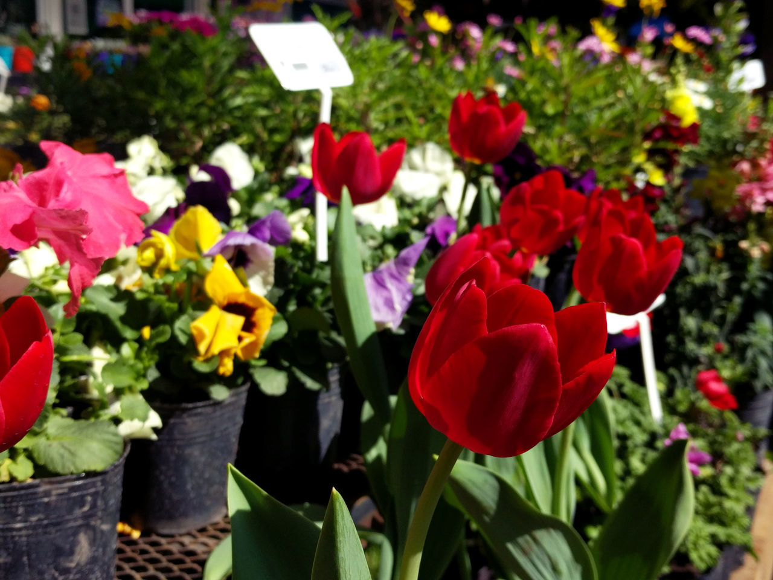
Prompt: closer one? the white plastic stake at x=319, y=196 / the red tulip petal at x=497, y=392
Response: The red tulip petal

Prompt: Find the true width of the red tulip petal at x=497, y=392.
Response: About 45 millimetres

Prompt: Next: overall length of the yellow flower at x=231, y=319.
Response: About 69 millimetres

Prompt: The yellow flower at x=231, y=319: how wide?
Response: About 49 millimetres

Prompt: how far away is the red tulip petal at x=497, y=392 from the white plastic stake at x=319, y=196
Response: About 305 millimetres

